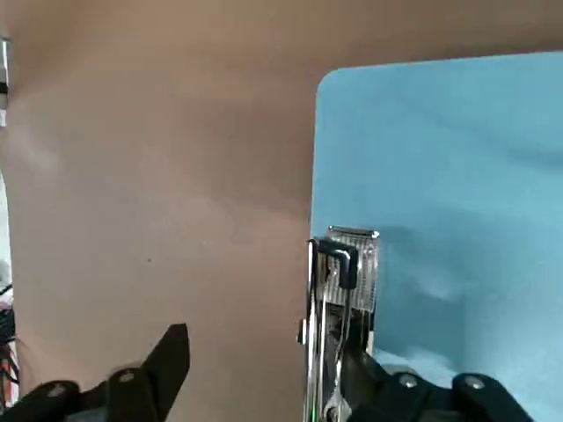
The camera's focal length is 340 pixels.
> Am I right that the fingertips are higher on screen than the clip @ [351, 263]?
no
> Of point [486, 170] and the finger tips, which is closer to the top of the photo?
point [486, 170]
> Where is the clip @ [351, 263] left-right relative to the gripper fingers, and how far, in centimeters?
3.6 cm to the right
